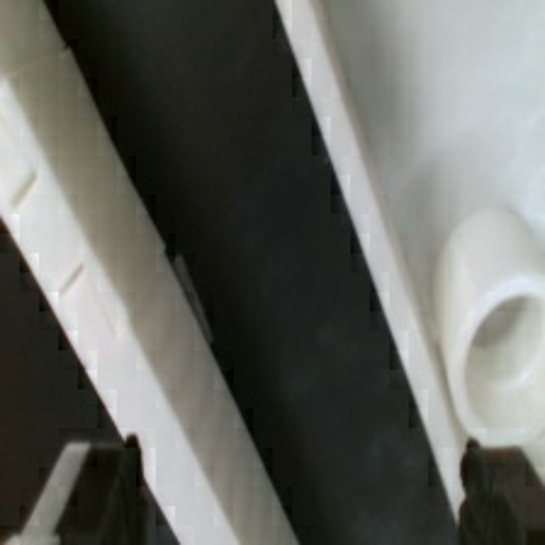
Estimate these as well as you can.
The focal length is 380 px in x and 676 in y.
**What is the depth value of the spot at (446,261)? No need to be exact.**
Roughly 0.12 metres from the viewpoint.

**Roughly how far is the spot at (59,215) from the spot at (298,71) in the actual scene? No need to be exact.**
It's about 0.07 metres.

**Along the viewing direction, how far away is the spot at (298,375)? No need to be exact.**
About 0.15 metres.

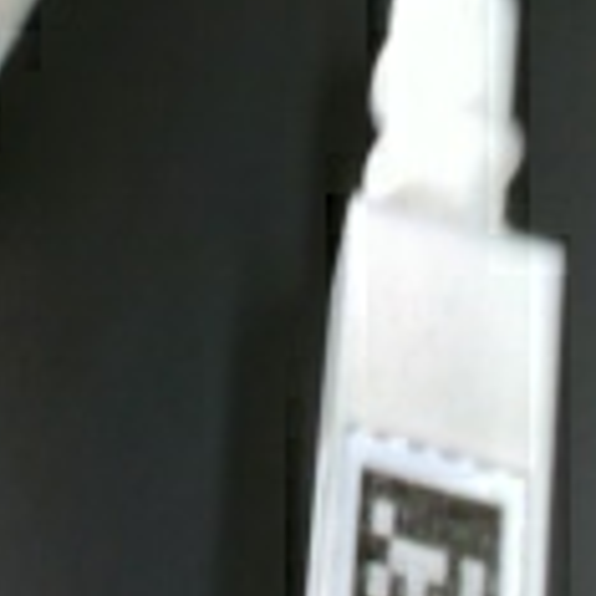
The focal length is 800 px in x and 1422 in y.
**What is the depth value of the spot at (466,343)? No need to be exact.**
Roughly 0.12 metres from the viewpoint.

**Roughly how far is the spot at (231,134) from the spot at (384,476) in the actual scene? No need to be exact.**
It's about 0.05 metres.

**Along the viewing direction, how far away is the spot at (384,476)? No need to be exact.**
About 0.11 metres.

